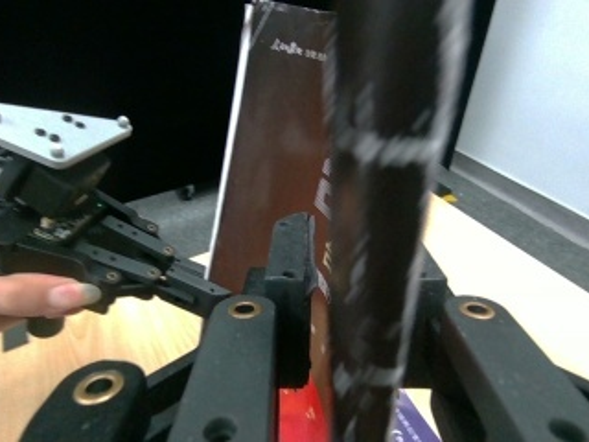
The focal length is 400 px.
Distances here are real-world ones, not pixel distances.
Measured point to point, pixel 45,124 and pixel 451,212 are four hundred seventy-three millimetres apart.
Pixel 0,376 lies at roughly three hundred fifty-five millimetres from the camera.
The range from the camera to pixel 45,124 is two hundred seven millimetres.
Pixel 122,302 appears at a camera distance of four hundred twenty-two millimetres.
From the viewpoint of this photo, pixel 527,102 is one thousand four hundred twenty-nine millimetres away.
